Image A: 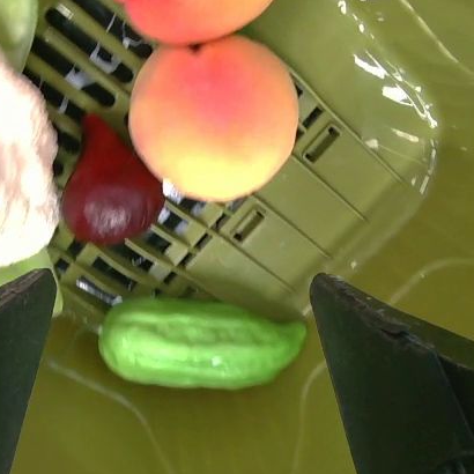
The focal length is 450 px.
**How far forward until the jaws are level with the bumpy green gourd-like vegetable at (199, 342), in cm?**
Approx. 3.2cm

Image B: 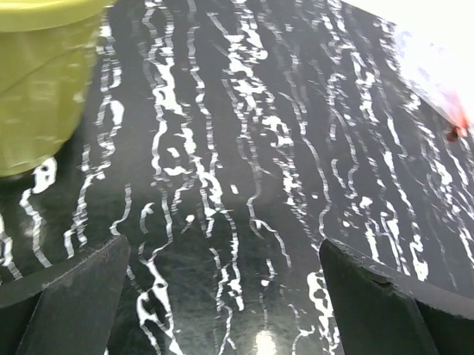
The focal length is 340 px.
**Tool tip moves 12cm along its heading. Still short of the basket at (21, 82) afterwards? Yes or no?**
No

